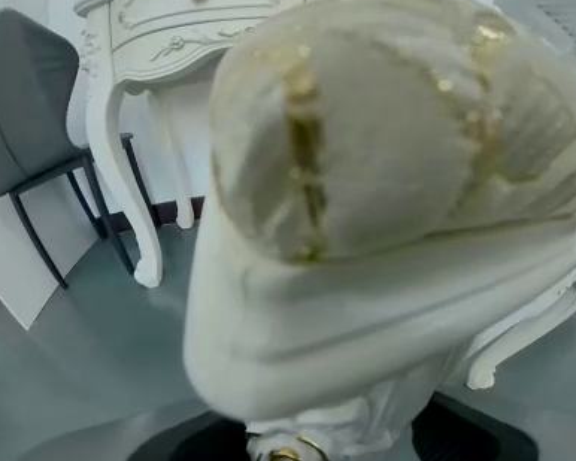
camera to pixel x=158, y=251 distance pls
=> approx. 65.8 cm
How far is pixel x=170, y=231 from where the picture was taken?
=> approx. 96.1 cm
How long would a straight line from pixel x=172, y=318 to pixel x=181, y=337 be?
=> approx. 7.7 cm
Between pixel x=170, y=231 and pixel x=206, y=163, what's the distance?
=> approx. 31.8 cm
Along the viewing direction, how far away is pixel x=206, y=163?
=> approx. 93.7 cm
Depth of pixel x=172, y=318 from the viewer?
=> approx. 54.2 cm
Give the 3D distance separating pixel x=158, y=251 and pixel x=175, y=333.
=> approx. 26.5 cm
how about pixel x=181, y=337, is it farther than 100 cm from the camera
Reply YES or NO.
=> NO
